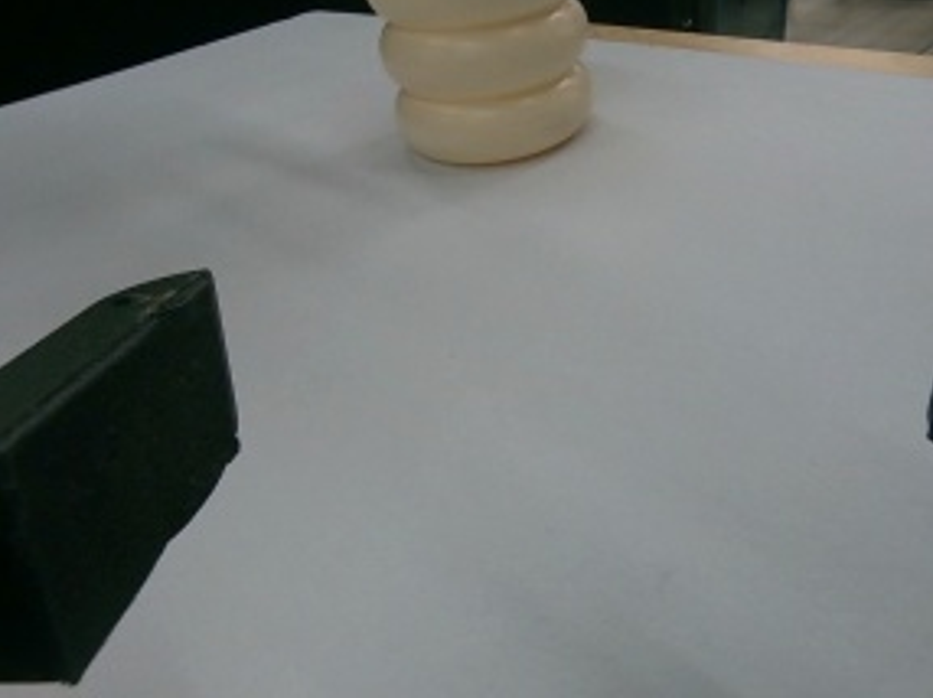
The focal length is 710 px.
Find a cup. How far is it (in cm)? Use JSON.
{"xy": [484, 47], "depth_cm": 31.3}
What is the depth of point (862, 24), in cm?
280.5
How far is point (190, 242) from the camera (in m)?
0.319
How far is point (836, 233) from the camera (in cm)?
26.1
